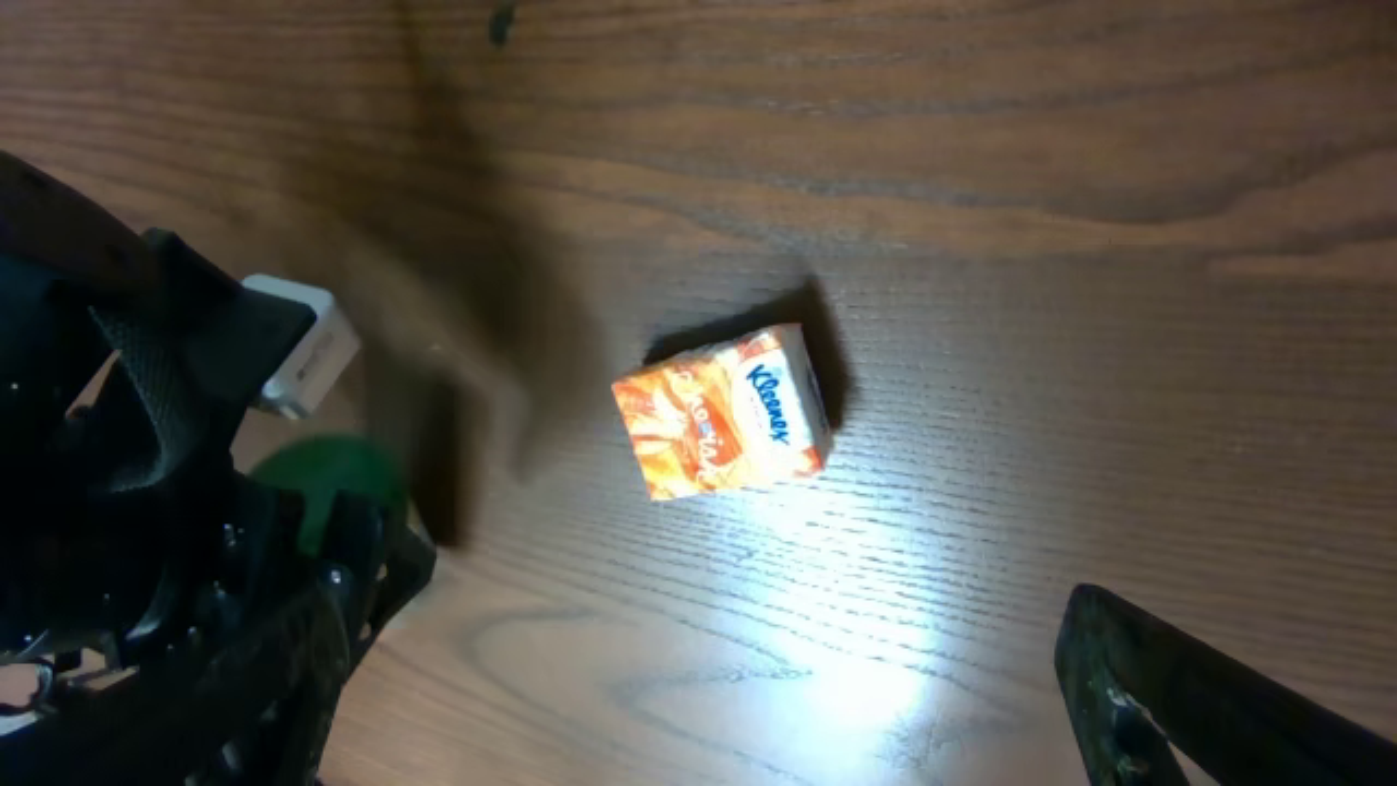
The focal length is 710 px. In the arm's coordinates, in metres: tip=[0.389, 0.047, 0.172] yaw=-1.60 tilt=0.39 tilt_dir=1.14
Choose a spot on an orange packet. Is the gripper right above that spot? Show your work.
Orange packet: pixel (721, 405)
Spot straight below the gripper: (871, 357)
Offset right in the picture ≈ -0.048 m
Offset up in the picture ≈ -0.014 m
Picture right, in the arm's axes = (cos(yaw), sin(yaw)) = (cos(-1.60), sin(-1.60)) = (-0.029, -1.000)
Picture up, in the arm's axes = (-sin(yaw), cos(yaw)) = (1.000, -0.029)
Move = offset right × picture right + offset up × picture up = -0.048 × (-0.029, -1.000) + (-0.014) × (1.000, -0.029) = (-0.013, 0.048) m
Target = tip + move = (0.389, 0.047) + (-0.013, 0.048) = (0.376, 0.095) m
Distance to move = √((-0.013)² + 0.048²) = 0.050 m
Lined up (within 0.02 m)? 0.050 ≥ 0.02, so no
